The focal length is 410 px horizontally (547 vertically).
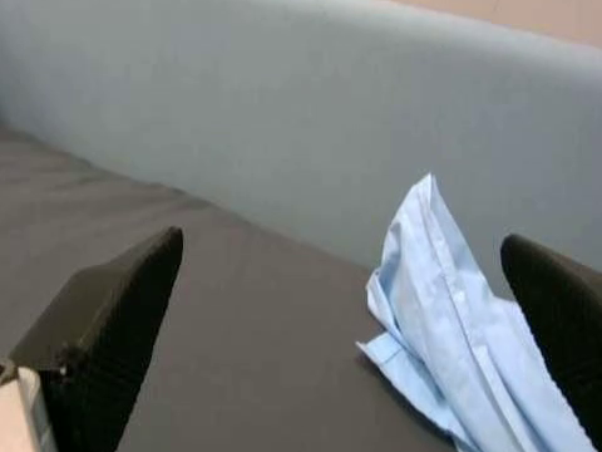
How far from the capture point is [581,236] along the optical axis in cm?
70.5

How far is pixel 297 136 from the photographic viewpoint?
827mm

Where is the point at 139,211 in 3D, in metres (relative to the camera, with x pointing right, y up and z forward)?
(-0.310, 0.020, 0.787)

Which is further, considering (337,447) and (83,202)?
(83,202)

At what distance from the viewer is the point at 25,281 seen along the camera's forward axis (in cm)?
55.5

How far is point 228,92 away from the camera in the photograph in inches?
33.36

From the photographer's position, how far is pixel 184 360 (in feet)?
1.622

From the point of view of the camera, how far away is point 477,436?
43.6 centimetres

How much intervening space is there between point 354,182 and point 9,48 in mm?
832

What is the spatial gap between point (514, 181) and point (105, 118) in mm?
858

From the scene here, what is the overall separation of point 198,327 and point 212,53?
46.7cm

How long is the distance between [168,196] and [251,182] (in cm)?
17.7

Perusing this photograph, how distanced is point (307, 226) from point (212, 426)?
471 millimetres

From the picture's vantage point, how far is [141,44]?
2.861 ft

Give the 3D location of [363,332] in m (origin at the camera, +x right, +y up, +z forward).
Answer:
(0.094, -0.120, 0.607)

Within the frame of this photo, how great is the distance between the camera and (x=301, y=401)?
0.478 meters

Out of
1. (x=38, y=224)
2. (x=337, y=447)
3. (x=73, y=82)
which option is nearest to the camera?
(x=337, y=447)

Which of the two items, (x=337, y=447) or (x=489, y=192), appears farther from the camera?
(x=489, y=192)

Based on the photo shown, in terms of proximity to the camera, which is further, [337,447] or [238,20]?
[238,20]

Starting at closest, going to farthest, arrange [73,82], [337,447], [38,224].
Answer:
[337,447], [38,224], [73,82]

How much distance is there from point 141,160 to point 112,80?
0.139 metres

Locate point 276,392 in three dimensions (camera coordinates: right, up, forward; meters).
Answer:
(-0.029, -0.149, 0.480)

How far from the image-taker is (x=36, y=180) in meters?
0.803
